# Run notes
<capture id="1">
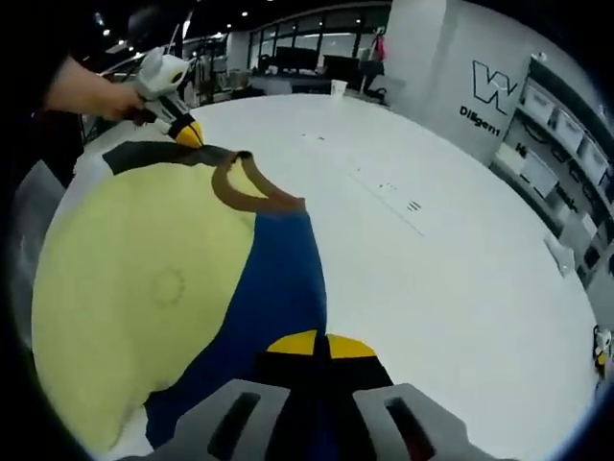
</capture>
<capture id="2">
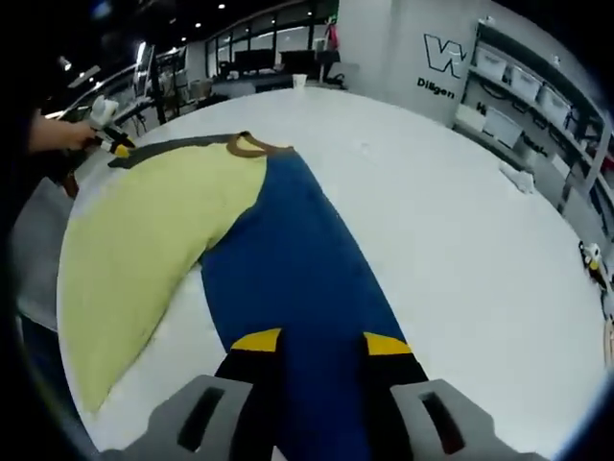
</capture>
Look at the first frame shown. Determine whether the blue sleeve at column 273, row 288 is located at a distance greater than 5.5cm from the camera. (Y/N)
Y
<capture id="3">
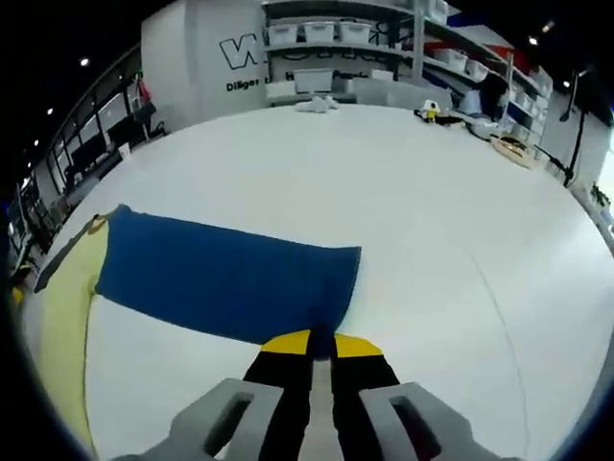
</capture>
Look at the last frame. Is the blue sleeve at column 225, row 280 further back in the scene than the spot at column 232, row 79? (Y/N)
N
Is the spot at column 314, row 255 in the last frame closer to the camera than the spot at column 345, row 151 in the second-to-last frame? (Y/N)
Y
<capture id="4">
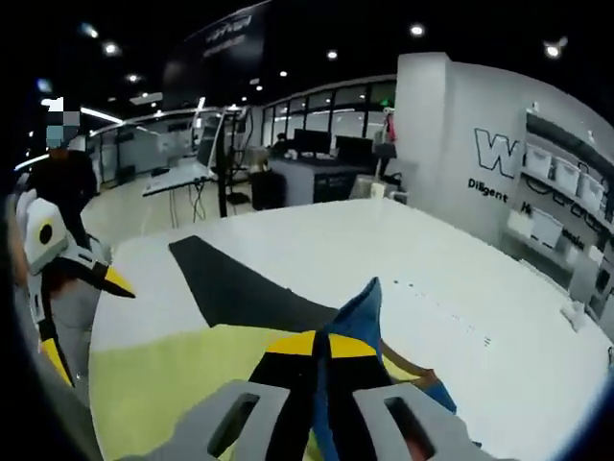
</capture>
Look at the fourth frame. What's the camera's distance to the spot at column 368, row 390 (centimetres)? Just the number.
5.4
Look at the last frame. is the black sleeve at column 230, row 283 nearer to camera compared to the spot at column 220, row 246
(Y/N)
Y
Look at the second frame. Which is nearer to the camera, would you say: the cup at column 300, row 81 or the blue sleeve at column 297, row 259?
blue sleeve
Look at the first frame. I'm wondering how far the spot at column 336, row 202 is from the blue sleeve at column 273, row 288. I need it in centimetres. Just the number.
11.8
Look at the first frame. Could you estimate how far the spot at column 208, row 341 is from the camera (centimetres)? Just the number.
10.2
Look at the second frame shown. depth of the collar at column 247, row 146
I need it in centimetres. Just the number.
30.2
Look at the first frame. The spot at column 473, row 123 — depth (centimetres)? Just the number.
142.9
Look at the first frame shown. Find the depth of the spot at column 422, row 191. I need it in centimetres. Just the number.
26.3
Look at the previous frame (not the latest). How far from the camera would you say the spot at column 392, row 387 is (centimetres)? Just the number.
5.5
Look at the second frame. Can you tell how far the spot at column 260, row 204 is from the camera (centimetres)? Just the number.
20.0
